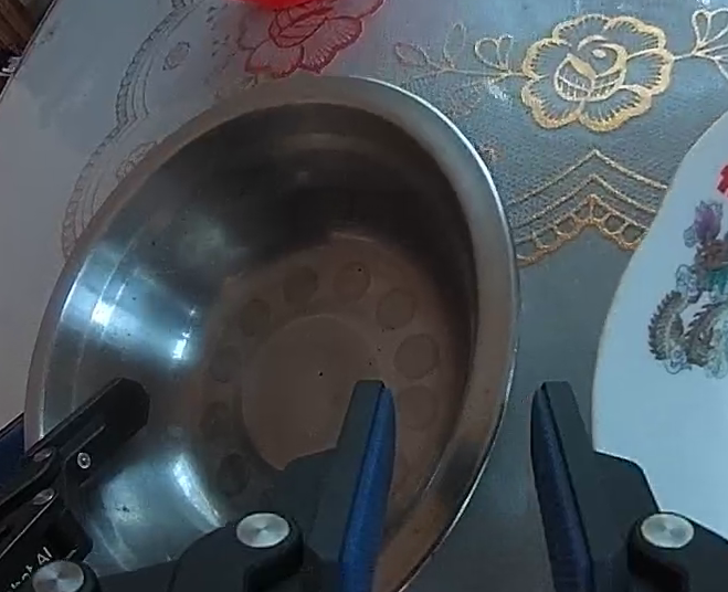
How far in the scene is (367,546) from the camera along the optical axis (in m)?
0.088

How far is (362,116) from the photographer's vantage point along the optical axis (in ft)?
0.623

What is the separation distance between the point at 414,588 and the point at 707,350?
0.346 feet

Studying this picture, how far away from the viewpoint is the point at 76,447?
18.6cm

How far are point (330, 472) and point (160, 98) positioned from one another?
307mm

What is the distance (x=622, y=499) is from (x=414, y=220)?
0.127 m

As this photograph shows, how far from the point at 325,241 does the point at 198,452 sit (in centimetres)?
8.5

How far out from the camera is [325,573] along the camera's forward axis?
0.079 m

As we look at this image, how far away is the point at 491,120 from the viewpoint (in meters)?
0.232

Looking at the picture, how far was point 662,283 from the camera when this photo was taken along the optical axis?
136 millimetres

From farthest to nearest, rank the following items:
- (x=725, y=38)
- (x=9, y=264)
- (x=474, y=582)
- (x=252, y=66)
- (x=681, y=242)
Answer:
(x=9, y=264) → (x=252, y=66) → (x=725, y=38) → (x=474, y=582) → (x=681, y=242)

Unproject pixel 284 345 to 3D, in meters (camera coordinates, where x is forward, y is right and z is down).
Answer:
(0.229, -0.027, 0.017)

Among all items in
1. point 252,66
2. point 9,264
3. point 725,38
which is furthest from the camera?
point 9,264

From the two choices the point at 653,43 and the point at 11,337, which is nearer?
the point at 653,43

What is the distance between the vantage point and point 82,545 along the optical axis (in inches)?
5.98

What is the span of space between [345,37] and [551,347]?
0.592ft

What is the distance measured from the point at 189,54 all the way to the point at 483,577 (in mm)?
309

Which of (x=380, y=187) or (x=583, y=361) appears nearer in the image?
(x=583, y=361)

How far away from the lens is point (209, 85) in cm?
33.3

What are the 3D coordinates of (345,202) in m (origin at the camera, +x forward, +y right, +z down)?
(0.218, -0.006, -0.030)

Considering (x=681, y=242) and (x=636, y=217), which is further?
(x=636, y=217)

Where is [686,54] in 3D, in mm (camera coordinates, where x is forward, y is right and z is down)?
(201, 109, -81)

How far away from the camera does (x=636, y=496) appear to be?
3.38 inches
